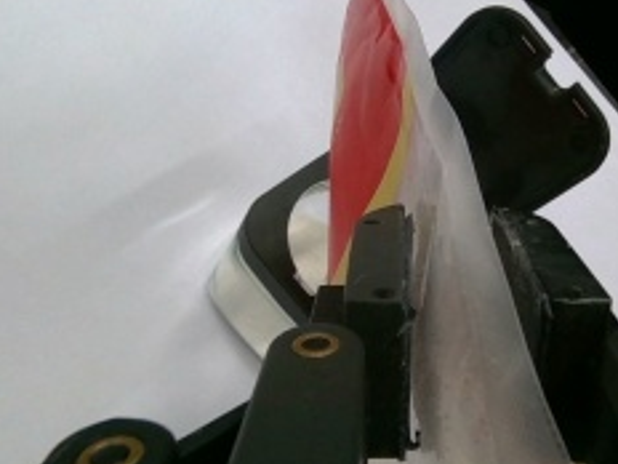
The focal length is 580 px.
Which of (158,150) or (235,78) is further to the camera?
(235,78)

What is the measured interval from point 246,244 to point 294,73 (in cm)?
16.6

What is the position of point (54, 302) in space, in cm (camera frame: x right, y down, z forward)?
(-10.9, 3.1, 26.5)

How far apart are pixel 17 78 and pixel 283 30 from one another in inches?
5.80

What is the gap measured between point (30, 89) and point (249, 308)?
0.151 metres

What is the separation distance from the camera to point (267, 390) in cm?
6.8

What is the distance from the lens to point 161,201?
297 millimetres

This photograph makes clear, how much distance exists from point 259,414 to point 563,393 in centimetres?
4.5

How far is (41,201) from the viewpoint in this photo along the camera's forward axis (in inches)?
11.00

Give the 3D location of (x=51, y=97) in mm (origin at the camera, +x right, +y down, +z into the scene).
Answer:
(-122, -65, 299)

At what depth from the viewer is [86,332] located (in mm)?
265

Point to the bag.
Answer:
[467, 329]

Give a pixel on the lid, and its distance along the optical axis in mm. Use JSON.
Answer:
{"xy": [520, 102], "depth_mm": 203}

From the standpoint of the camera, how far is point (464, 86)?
0.214 meters

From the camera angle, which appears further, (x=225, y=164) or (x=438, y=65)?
(x=225, y=164)

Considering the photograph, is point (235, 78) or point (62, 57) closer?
point (62, 57)

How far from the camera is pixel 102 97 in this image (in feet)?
1.007

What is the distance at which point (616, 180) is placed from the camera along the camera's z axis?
413 mm

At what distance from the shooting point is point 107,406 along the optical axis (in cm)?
25.7
